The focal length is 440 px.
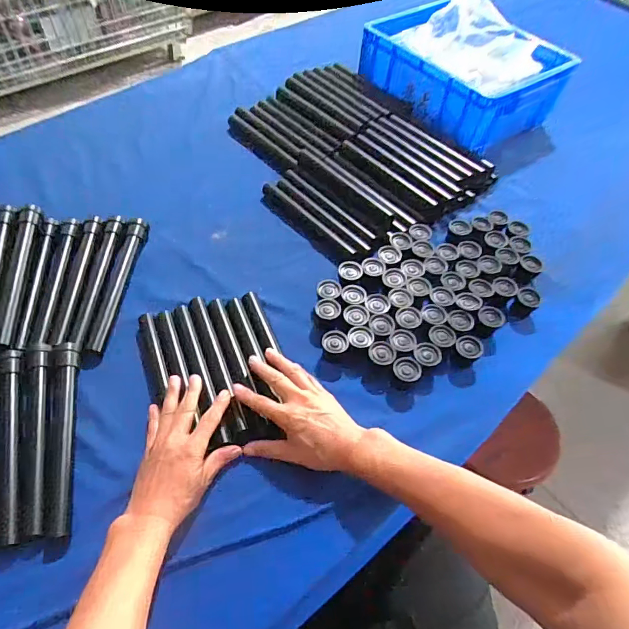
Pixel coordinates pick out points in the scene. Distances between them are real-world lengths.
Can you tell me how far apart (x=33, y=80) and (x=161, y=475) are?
2.197 metres

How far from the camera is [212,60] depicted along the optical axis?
40.01 inches

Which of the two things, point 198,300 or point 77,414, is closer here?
point 77,414

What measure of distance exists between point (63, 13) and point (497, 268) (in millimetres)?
2082

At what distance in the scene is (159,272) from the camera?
2.218 feet

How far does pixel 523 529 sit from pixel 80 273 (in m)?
0.642

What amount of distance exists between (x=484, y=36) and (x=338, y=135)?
1.188 ft

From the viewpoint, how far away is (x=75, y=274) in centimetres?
64.5

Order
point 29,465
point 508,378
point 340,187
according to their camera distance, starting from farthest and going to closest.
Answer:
point 340,187 > point 508,378 > point 29,465

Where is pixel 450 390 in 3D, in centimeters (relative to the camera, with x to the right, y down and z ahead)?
(18.0, 10.3, 59.9)

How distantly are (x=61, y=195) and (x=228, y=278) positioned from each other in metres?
0.352

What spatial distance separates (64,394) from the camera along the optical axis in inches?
20.80

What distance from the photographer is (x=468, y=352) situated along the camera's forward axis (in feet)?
1.955

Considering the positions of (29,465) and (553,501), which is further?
(553,501)

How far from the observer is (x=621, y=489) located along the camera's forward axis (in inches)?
48.48

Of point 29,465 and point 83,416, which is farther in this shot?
point 83,416

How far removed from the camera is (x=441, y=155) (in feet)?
2.676

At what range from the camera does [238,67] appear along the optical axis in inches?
39.15

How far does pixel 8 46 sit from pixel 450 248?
2.064 meters

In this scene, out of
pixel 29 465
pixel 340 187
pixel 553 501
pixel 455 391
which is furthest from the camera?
pixel 553 501

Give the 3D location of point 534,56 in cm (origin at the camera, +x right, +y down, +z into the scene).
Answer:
(40.3, -47.2, 90.4)

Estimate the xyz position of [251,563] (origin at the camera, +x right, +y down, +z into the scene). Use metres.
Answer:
(-0.072, 0.285, 0.476)

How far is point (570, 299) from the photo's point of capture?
74.0 centimetres
